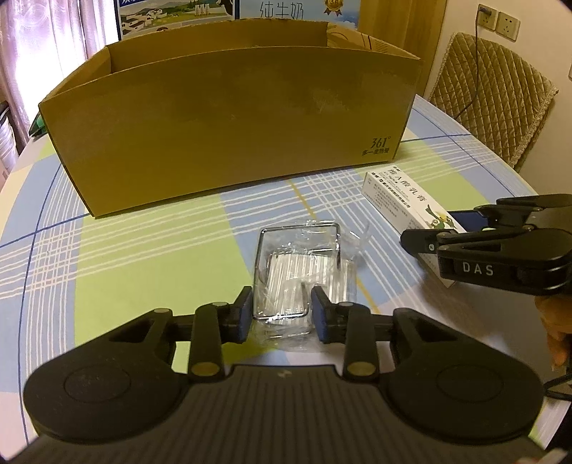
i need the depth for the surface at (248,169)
From where the picture was taken, the surface at (248,169) is about 23.5cm away.
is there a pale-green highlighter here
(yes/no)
no
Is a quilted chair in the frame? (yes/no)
yes
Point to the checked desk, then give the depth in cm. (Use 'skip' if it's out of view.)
(150,257), 19.2cm
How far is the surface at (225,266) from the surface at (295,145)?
The surface at (225,266) and the surface at (295,145) are 12.1cm apart.
